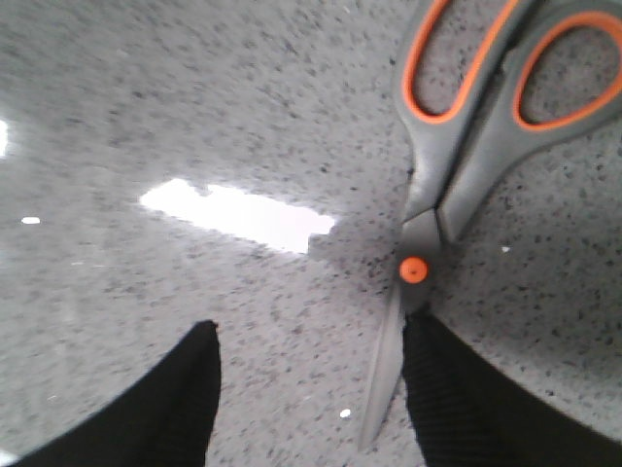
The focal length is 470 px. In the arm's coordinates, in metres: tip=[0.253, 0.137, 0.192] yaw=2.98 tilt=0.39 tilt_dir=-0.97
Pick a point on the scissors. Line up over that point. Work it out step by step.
Scissors: at (457, 165)
Spot straight below the gripper: (369, 285)
Gap right in the picture: about 0.034 m
Gap up in the picture: about 0.046 m
Picture right, in the arm's axes = (cos(yaw), sin(yaw)) = (cos(2.98), sin(2.98)) = (-0.987, 0.161)
Picture up, in the arm's axes = (-sin(yaw), cos(yaw)) = (-0.161, -0.987)
Move = gap right * picture right + gap up * picture up = 0.034 * (-0.987, 0.161) + 0.046 * (-0.161, -0.987) = (-0.041, -0.040) m
New position = tip + move = (0.253, 0.137) + (-0.041, -0.040) = (0.212, 0.097) m
Distance to move = sqrt((-0.041)^2 + (-0.040)^2) = 0.057 m
Already lined up (within 0.02 m)? 0.057 >= 0.02, so no
